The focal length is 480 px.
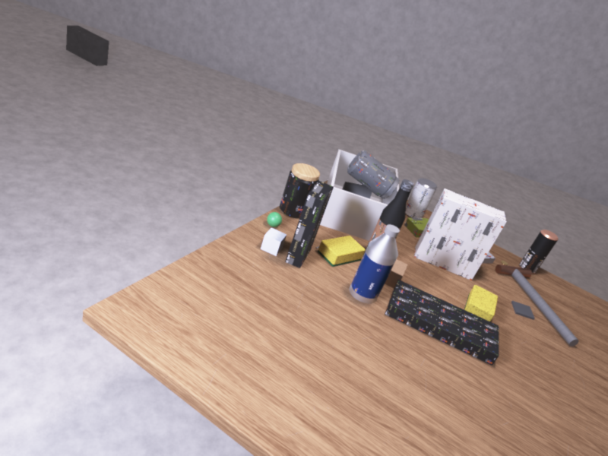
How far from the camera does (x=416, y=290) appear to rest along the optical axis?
114.6 centimetres

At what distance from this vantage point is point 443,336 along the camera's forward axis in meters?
1.055

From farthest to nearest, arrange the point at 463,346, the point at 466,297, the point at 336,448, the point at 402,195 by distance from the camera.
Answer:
1. the point at 466,297
2. the point at 402,195
3. the point at 463,346
4. the point at 336,448

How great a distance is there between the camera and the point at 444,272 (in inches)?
52.13

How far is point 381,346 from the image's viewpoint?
3.252ft

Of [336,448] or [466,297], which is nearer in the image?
[336,448]

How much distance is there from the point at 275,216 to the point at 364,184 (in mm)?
325

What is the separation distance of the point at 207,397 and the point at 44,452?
0.815 m

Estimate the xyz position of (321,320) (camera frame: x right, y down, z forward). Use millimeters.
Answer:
(36, 194, 1006)

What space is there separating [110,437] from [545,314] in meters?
1.253

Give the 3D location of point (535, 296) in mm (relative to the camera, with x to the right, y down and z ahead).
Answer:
(635, 189, 1315)

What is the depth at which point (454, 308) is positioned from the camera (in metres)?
1.130

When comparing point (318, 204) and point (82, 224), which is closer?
point (318, 204)

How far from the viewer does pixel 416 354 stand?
3.290 ft

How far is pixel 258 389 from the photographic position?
810 millimetres

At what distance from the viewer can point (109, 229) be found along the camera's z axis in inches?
84.95

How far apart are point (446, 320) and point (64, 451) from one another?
1.073 m
